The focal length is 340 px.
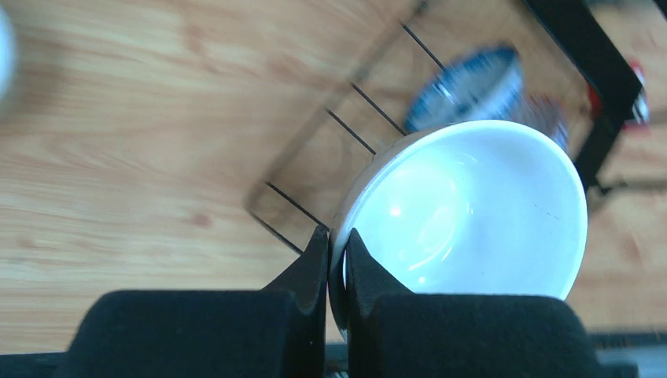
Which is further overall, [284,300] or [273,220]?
[273,220]

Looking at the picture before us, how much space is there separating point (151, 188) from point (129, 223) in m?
0.035

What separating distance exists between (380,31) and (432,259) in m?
0.288

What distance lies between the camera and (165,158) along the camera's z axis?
0.303 meters

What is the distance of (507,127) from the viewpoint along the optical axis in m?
0.126

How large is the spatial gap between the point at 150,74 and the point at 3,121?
114mm

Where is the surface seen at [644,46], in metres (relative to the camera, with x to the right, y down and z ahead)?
(0.465, -0.223, 0.513)

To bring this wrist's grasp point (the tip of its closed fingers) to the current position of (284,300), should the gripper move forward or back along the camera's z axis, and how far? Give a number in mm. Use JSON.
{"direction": "back", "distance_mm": 111}

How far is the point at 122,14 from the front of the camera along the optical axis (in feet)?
0.964

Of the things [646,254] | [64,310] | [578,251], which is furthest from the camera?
[646,254]

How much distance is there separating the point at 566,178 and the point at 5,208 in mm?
380

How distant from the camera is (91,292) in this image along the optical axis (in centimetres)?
28.3

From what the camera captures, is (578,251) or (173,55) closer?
(578,251)

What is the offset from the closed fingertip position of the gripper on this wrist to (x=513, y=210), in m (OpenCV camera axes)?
(0.085, -0.010, 0.015)

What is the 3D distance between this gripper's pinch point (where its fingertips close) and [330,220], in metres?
0.196

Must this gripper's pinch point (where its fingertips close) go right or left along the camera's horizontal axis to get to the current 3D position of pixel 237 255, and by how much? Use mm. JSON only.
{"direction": "left", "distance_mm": 95}

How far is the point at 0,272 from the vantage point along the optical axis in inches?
10.39

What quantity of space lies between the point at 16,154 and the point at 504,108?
39.7 centimetres

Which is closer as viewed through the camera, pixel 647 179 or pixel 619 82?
pixel 619 82

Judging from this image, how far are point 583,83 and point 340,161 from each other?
379 mm

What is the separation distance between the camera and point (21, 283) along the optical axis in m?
0.268

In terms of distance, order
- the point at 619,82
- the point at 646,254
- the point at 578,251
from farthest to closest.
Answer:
the point at 646,254, the point at 619,82, the point at 578,251

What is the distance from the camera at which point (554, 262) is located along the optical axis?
15.4 centimetres

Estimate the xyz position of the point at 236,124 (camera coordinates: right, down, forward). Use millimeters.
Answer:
(-98, -65, 323)

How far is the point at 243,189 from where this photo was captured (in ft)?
1.062

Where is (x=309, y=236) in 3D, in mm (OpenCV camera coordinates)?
(-29, 43, 333)

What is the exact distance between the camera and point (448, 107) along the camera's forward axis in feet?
1.181
